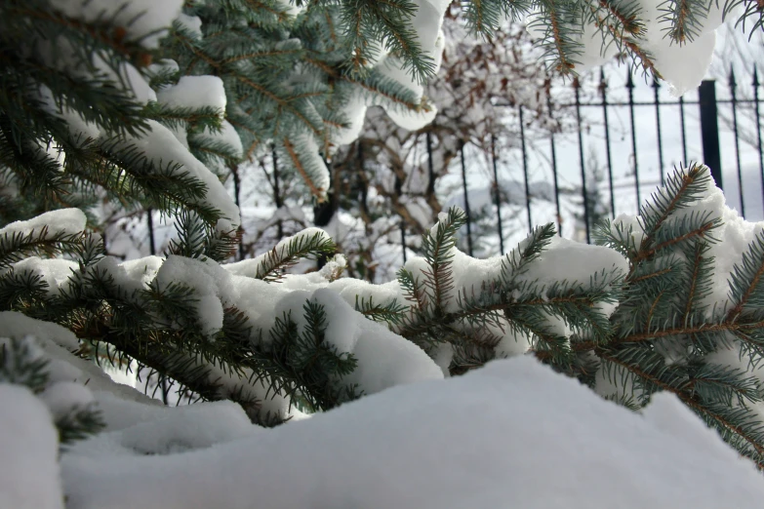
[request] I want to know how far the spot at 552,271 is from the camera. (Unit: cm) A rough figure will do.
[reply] 141 cm
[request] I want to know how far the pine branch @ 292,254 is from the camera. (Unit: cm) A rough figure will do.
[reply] 143 cm
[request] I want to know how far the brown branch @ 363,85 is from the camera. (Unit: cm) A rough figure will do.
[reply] 219 cm
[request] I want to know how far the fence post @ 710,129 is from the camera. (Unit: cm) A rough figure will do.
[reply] 313 cm
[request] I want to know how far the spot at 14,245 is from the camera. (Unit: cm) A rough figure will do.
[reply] 135 cm
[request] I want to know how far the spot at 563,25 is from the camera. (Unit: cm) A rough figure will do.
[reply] 152 cm
